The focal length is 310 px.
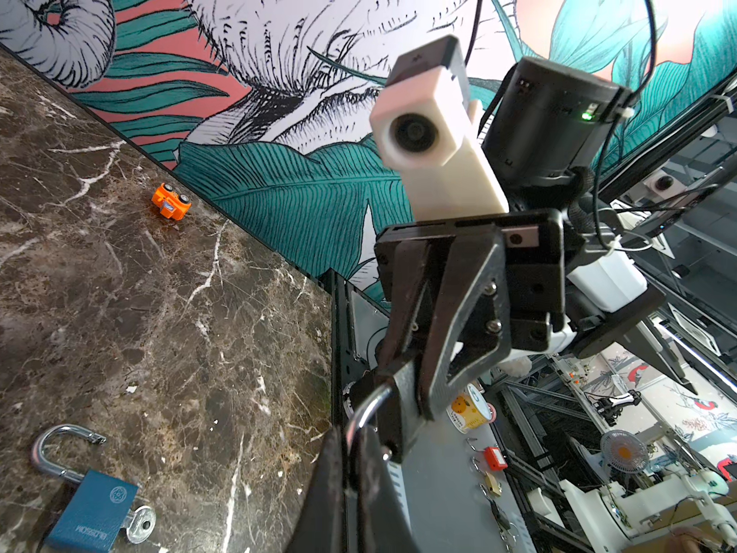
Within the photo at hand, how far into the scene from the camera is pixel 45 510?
182 millimetres

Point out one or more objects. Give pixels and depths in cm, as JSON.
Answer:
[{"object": "orange toy car", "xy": [170, 205], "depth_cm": 39.2}, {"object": "shackle", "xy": [365, 411], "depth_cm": 10.4}]

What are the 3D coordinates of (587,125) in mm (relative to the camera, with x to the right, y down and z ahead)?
(126, -82, 185)

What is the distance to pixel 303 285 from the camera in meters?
0.561

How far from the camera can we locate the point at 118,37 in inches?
17.02

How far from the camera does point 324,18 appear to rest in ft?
1.482

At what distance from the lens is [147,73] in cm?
45.9

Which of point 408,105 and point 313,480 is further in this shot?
point 408,105

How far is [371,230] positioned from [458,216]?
47.8 centimetres

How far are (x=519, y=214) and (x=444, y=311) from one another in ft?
0.228

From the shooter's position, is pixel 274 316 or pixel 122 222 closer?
pixel 122 222

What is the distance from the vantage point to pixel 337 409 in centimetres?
43.2

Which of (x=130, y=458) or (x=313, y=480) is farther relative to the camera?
(x=130, y=458)

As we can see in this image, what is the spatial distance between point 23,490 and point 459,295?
0.917ft

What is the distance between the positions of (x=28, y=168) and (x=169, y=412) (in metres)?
0.282

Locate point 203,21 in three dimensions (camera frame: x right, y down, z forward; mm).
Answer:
(-246, -355, 436)

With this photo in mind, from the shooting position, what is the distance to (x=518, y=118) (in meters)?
0.198

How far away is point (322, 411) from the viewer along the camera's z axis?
41.0 cm
